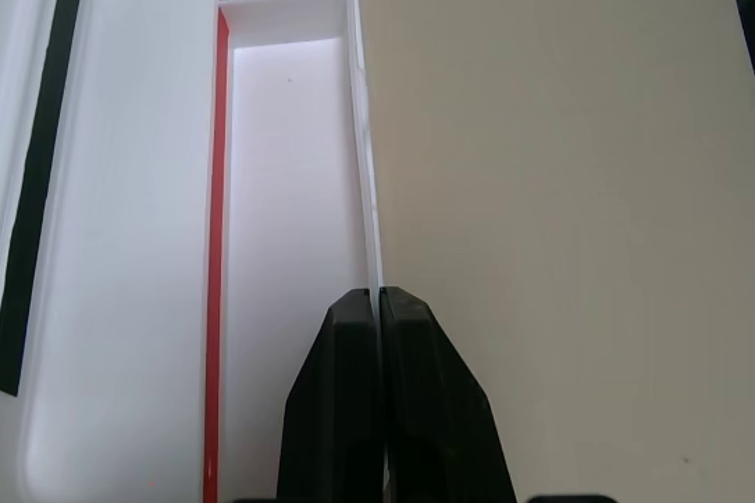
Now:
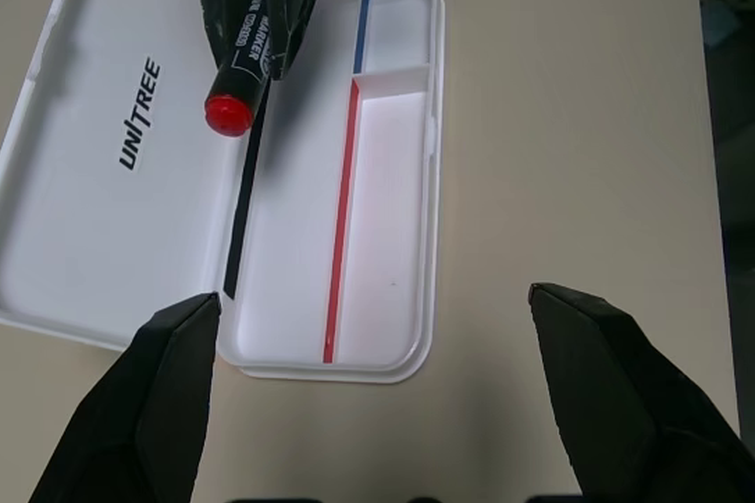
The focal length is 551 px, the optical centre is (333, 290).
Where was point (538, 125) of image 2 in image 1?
[516, 85]
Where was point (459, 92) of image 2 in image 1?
[389, 33]
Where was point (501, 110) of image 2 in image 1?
[456, 62]
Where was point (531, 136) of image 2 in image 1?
[507, 103]
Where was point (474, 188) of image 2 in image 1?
[425, 185]
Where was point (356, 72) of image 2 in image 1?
out of view
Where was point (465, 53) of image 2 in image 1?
out of view
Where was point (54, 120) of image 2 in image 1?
out of view
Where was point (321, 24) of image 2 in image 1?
out of view
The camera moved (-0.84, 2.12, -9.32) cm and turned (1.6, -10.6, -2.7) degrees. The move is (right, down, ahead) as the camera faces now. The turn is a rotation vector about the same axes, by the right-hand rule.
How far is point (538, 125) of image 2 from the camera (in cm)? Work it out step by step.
Match in image 1: (516, 85)
Lens distortion: small
Without the rotation = (516, 85) rotated by (-1.6, 10.6, 2.7) degrees = (646, 98)
Parallax in x = 646 − 538 = 108 px
Pixels from centre = 646 − 333 = 313 px
Depth = (focal length × move right − pixels from centre × move ahead) ÷ parallax = (551 × (-0.84) − 313 × (-9.32)) ÷ 108 = (-462.84 − (-2917.16)) ÷ 108 = 2454.32 ÷ 108 = 22.7 cm
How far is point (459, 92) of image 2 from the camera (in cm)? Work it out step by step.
Match in image 1: (389, 33)
Lens distortion: small
Without the rotation = (389, 33) rotated by (-1.6, 10.6, 2.7) degrees = (506, 47)
Parallax in x = 506 − 459 = 47 px
Pixels from centre = 506 − 333 = 173 px
Depth = (focal length × move right − pixels from centre × move ahead) ÷ parallax = (551 × (-0.84) − 173 × (-9.32)) ÷ 47 = (-462.84 − (-1612.36)) ÷ 47 = 1149.52 ÷ 47 = 24.5 cm
